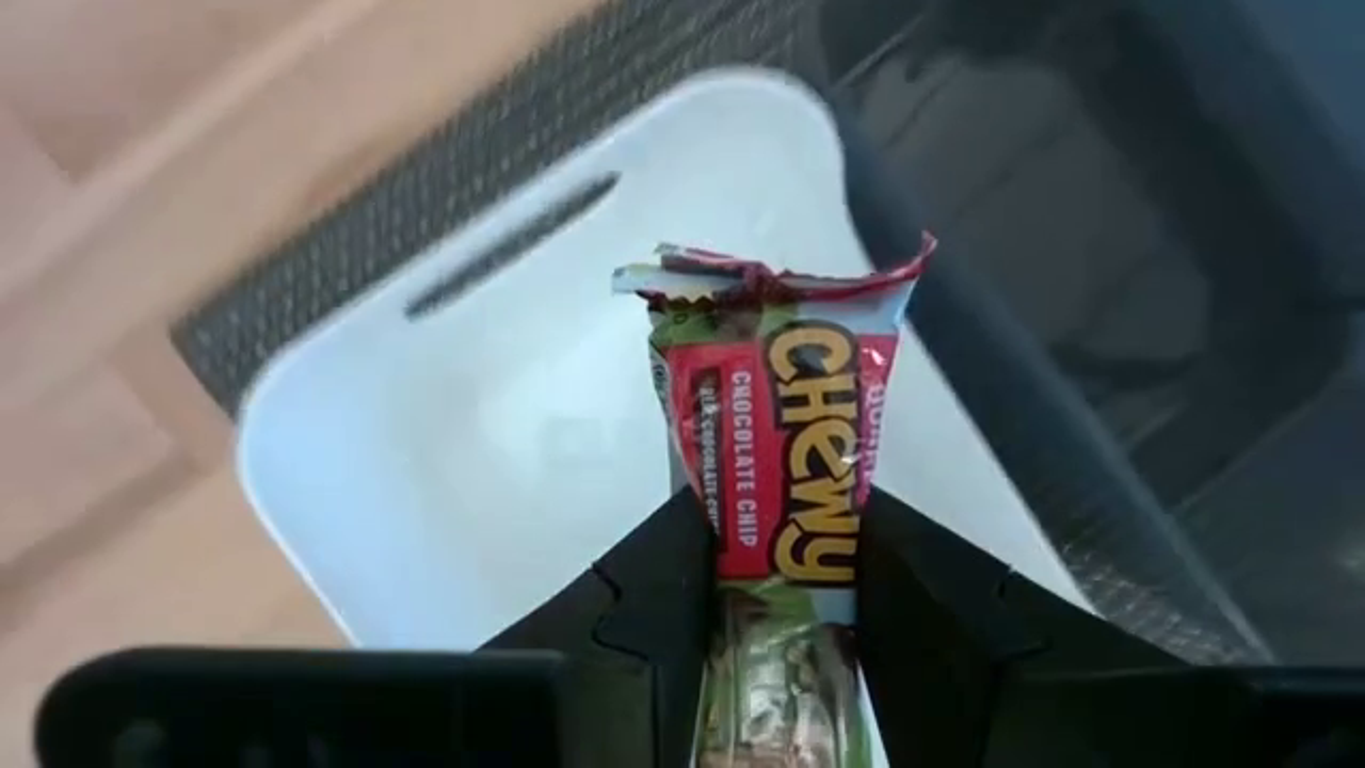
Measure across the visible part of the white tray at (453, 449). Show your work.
True size ≈ 20.8 cm
Edges: (291, 559), (841, 181)
Apparent size = √((841 - 291)² + (559 - 181)²) = 667 px
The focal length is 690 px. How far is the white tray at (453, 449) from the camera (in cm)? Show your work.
Distance from the camera = focal length · true size / apparent size = 690 · 20.8 / 667 = 21.5 cm
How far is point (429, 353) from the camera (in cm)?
21.0
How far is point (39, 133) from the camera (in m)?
0.20
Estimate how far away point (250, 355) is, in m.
0.21
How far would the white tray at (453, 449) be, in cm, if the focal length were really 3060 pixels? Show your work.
Distance from the camera = focal length · true size / apparent size = 3060 · 20.8 / 667 = 95.4 cm
